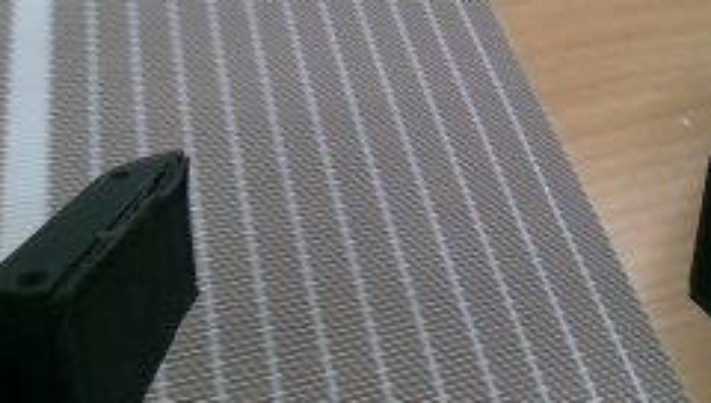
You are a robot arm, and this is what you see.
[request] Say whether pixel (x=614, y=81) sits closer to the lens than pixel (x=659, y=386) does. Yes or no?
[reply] No
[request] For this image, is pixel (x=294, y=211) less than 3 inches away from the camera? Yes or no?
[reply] No
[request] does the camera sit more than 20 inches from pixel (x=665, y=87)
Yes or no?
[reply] No
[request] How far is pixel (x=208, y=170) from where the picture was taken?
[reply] 7.2 inches, roughly.
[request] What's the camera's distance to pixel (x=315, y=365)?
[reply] 6.2 inches from the camera.
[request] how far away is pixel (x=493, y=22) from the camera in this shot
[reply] Somewhere near 9.1 inches.
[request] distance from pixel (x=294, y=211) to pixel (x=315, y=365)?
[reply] Roughly 1.7 inches in a straight line.
